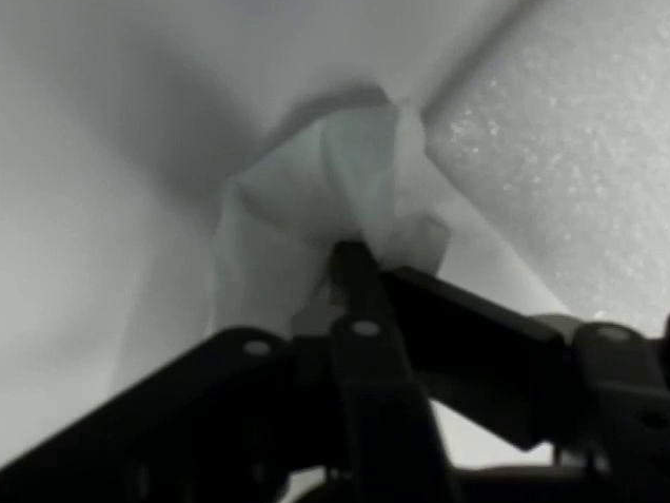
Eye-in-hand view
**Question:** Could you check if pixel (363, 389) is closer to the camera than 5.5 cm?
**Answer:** no

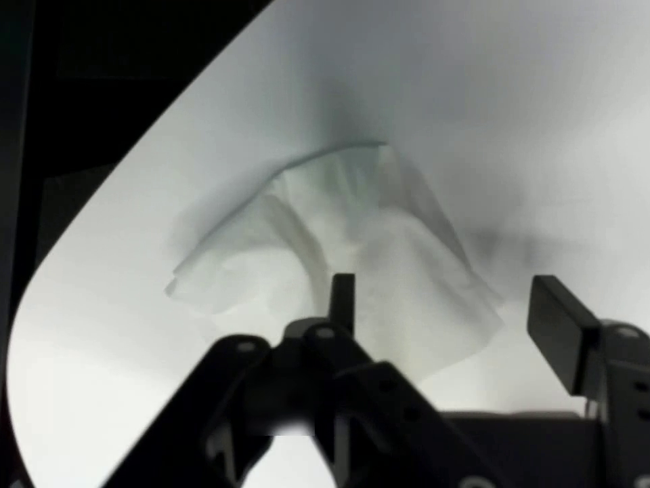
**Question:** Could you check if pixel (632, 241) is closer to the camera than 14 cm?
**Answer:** no

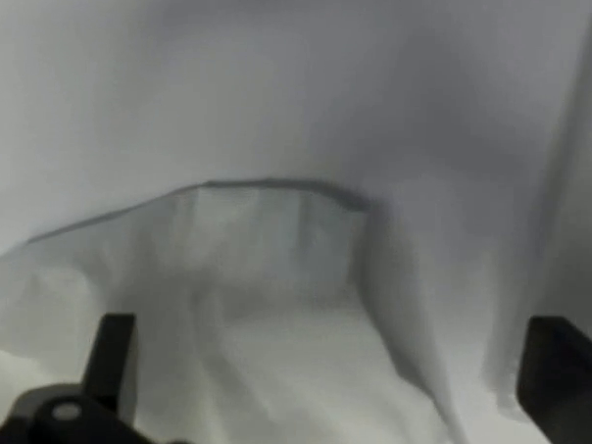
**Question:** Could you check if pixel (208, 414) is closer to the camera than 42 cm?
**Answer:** yes

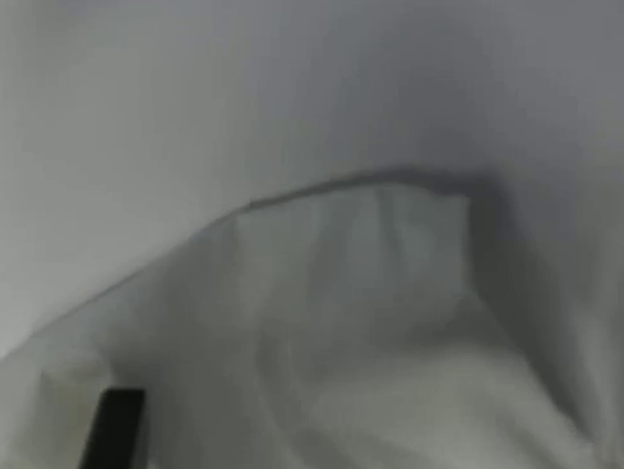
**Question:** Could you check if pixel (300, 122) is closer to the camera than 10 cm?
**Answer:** no

